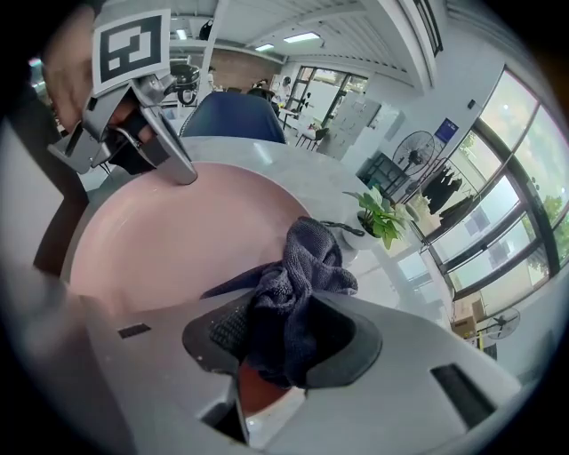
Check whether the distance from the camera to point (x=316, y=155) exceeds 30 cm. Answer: yep
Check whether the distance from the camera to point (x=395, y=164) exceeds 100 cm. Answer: yep
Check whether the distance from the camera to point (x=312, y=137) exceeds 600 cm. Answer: nope
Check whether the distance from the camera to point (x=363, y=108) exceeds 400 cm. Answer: nope
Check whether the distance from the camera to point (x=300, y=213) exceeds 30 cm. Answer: nope
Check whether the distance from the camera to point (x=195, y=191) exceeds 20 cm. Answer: nope
